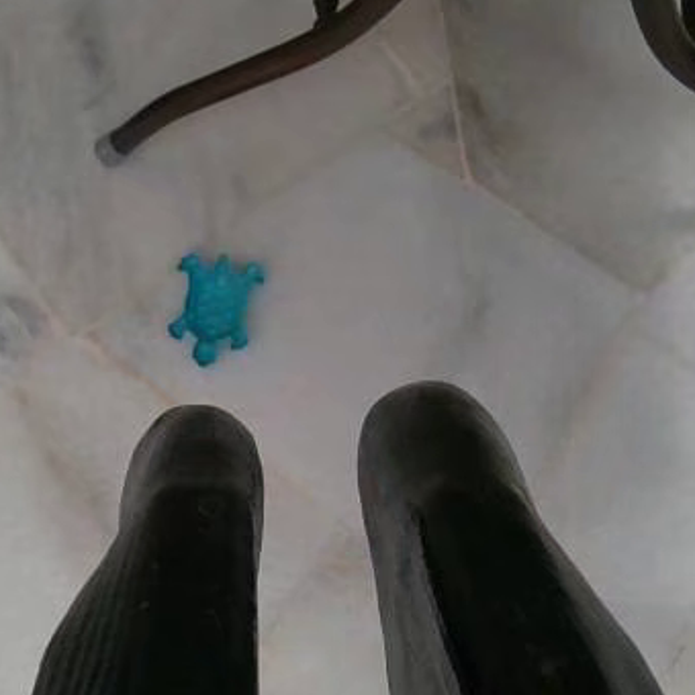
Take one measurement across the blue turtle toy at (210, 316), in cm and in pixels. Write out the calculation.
Real span ≈ 9.2 cm
Endpoints: (200, 364), (225, 256)
Apparent span = √((225 - 200)² + (364 - 256)²) = 111 px
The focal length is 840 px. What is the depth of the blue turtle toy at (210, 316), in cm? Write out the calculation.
Distance = focal length · real span / apparent span = 840 · 9.2 / 111 = 69.6 cm
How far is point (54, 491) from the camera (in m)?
0.687
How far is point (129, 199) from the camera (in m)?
0.709
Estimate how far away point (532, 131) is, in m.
0.699
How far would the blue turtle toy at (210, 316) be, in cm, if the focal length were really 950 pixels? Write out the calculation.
Distance = focal length · real span / apparent span = 950 · 9.2 / 111 = 78.7 cm
